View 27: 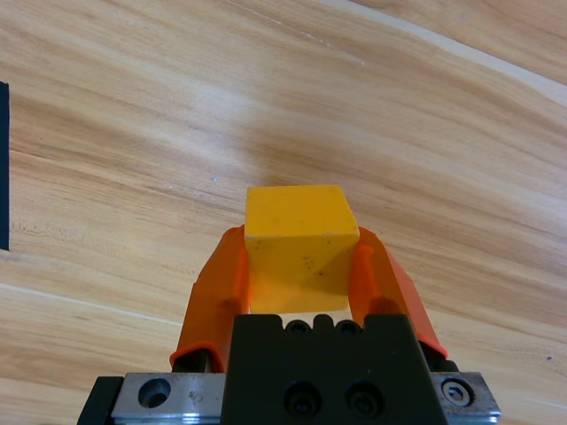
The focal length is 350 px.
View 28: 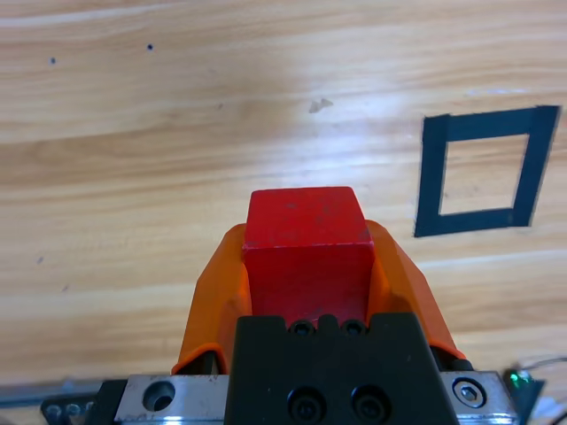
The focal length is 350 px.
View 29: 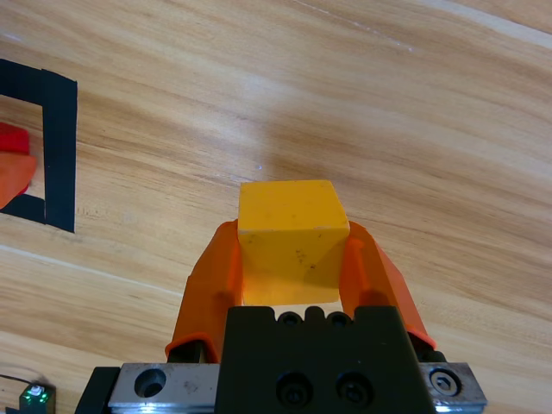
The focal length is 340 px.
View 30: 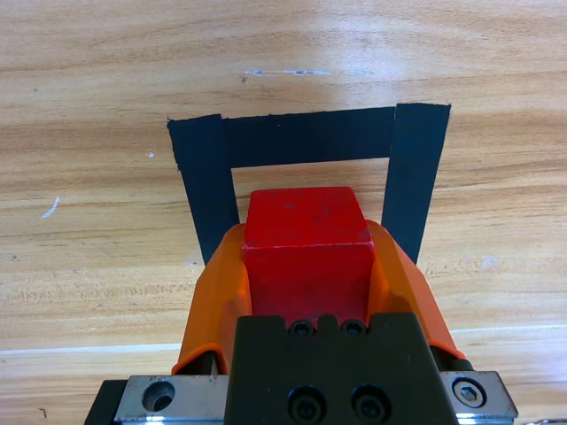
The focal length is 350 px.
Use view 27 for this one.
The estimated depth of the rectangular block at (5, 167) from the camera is 19.2 cm.
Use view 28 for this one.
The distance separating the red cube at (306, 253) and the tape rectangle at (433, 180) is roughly 20.9 cm.
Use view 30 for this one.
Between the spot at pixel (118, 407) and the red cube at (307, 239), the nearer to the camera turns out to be the spot at pixel (118, 407).
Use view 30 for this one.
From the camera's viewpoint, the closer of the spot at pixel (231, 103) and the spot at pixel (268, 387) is the spot at pixel (268, 387).
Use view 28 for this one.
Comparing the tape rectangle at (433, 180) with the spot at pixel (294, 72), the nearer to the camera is the spot at pixel (294, 72).
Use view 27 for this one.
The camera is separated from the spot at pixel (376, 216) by 21.3 cm.
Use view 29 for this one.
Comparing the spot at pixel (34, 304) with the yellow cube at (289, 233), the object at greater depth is the spot at pixel (34, 304).
